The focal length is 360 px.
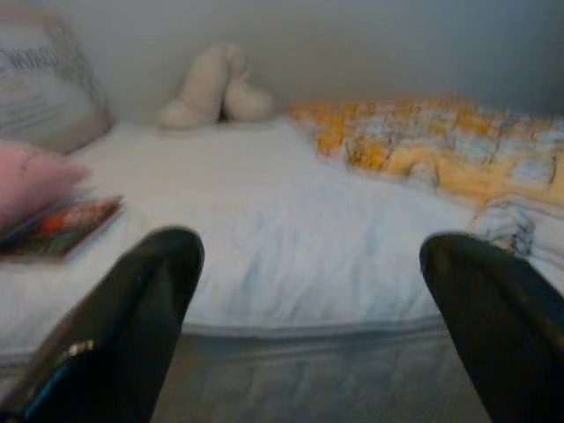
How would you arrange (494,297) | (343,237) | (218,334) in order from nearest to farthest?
1. (494,297)
2. (218,334)
3. (343,237)

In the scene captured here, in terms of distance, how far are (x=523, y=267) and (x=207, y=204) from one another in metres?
0.648

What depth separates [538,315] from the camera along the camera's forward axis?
0.063 metres

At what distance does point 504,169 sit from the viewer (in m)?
0.703

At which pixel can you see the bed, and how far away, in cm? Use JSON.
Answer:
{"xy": [264, 221], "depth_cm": 61.9}

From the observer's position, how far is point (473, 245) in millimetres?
88

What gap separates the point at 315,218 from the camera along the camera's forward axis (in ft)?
2.036

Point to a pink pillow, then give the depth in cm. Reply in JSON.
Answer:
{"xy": [31, 181], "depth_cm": 61.7}

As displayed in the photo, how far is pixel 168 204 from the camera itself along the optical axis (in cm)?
70.1

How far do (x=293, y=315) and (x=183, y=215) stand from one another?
11.58 inches

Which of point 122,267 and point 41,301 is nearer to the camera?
point 122,267

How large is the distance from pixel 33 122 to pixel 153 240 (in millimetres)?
1137

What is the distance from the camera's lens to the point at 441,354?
506 mm

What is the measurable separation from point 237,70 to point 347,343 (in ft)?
3.898

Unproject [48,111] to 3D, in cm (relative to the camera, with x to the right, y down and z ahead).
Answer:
(-71.1, -30.1, 106.3)

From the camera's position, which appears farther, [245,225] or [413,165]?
[413,165]

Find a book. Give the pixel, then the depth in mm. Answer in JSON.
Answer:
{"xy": [62, 228], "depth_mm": 588}

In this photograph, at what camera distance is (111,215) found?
2.116 ft

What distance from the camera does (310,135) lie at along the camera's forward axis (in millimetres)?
1138

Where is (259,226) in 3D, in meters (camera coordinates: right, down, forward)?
(-0.045, 0.026, 0.602)
